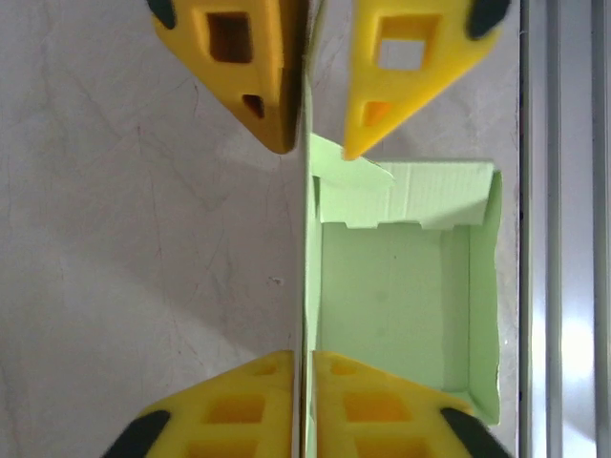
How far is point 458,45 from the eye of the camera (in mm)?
66

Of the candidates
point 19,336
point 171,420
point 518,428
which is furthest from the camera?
point 19,336

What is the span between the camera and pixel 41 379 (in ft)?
0.917

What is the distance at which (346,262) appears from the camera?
249 mm

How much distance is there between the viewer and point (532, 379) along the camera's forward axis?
0.245 meters

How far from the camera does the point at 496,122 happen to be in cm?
26.0

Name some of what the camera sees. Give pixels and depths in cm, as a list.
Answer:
- box floor (401, 305): 24.9 cm

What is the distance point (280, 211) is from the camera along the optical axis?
0.271 meters

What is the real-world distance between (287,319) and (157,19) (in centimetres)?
21.8

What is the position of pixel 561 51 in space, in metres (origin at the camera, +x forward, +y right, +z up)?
(0.260, 0.184, 0.126)

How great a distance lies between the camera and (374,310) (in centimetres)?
24.9

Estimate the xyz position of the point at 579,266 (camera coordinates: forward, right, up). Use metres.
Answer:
(0.247, 0.187, -0.024)

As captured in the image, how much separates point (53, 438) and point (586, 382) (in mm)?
374

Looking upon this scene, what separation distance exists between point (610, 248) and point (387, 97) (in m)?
0.257

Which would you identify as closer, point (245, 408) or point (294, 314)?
point (245, 408)

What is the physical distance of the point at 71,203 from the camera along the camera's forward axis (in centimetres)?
28.8

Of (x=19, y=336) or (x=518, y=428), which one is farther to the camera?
(x=19, y=336)

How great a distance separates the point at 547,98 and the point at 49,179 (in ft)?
1.230
